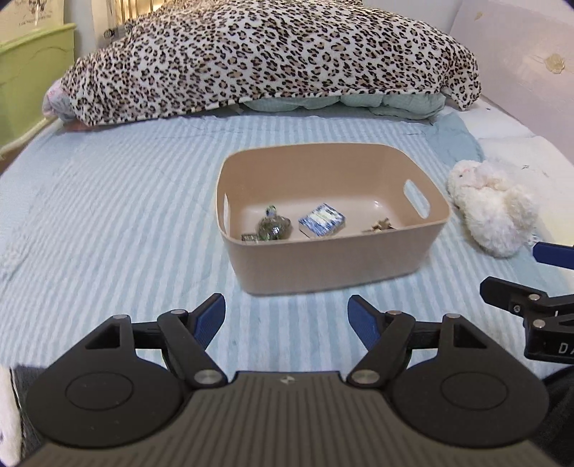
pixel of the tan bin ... <333, 258>
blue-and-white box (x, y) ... <322, 225>
